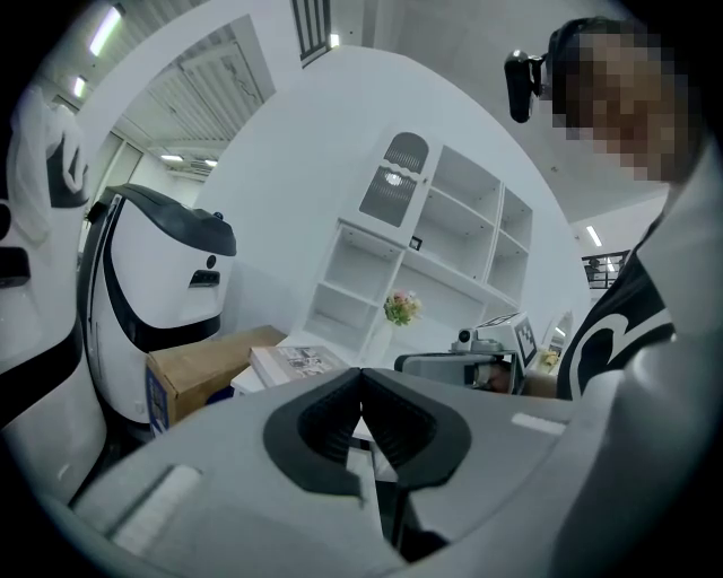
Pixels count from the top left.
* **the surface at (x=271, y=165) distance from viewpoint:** 0.913 metres
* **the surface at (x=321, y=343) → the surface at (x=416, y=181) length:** 0.837 metres
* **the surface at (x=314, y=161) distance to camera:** 0.923 metres
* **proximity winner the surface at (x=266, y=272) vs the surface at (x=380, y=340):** The surface at (x=380, y=340)
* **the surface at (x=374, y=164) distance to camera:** 0.672 metres
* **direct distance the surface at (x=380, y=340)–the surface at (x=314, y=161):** 1.110 metres
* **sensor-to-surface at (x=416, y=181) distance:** 0.678 metres
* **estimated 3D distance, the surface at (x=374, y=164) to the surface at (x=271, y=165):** 0.740 metres
